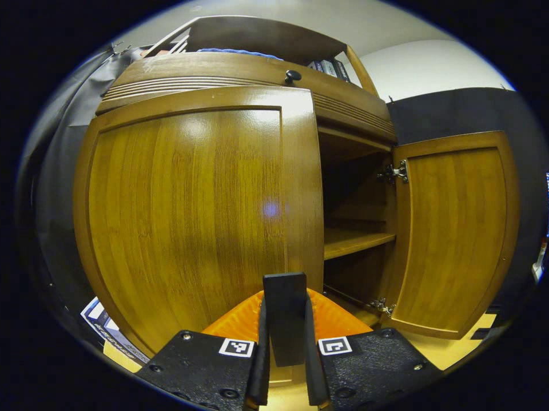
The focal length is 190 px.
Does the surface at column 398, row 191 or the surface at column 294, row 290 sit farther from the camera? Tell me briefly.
The surface at column 398, row 191 is deeper.
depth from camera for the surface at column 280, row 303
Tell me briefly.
Estimated at 11.3 centimetres.
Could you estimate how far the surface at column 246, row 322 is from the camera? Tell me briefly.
Around 8.7 centimetres.
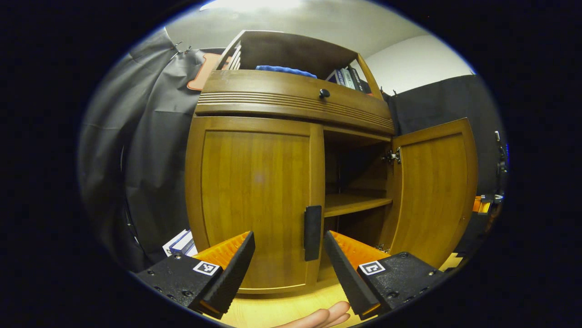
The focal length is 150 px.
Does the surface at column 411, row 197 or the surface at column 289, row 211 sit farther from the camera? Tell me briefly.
The surface at column 411, row 197 is deeper.
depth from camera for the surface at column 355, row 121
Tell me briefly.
Estimated at 32.0 centimetres.
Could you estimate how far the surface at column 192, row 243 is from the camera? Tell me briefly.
Around 26.2 centimetres.
